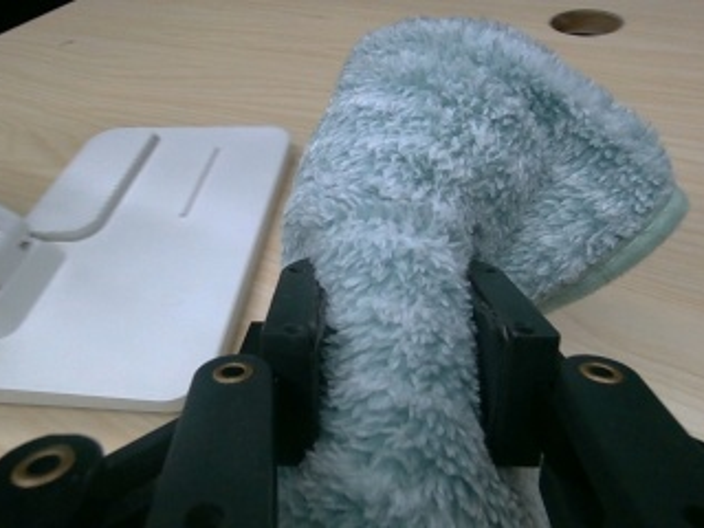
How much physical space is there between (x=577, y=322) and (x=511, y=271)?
0.275 feet

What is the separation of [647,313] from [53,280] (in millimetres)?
241

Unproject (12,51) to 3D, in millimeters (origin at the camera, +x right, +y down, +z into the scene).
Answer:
(-330, -206, 455)

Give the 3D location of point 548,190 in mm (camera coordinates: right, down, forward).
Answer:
(43, -16, 105)

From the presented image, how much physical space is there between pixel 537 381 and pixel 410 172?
0.044 meters

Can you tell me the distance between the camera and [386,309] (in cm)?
8.1

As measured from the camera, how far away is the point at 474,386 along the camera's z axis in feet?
0.259

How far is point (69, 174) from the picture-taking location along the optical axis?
0.260 meters

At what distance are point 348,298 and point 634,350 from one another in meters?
0.132

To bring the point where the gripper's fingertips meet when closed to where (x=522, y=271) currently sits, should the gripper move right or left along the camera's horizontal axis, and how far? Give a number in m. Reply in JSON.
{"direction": "right", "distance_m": 0.032}

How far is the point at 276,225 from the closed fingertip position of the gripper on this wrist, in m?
0.131

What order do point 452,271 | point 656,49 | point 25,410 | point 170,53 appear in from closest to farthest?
point 452,271 < point 25,410 < point 656,49 < point 170,53

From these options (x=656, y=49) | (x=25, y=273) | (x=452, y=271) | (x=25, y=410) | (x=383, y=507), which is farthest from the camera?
(x=656, y=49)

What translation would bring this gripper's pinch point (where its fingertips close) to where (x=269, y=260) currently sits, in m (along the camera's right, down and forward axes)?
(-0.044, -0.010, 0.104)

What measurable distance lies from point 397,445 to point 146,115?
1.068ft

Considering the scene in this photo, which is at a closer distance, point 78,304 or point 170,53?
point 78,304

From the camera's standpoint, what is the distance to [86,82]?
1.248 ft

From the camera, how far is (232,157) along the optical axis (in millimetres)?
259

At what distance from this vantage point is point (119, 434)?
0.166m

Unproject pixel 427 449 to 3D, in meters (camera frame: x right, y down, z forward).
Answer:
(0.011, 0.027, 0.069)

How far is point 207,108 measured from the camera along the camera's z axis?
0.324 meters

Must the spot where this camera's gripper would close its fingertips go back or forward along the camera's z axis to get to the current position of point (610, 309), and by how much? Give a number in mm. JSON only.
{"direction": "forward", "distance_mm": 68}

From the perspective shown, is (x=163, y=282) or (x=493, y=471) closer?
(x=493, y=471)

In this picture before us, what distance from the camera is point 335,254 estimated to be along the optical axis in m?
0.089

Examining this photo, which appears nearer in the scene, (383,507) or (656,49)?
(383,507)

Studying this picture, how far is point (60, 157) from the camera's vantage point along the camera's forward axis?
30.3 cm

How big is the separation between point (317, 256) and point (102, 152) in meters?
0.234
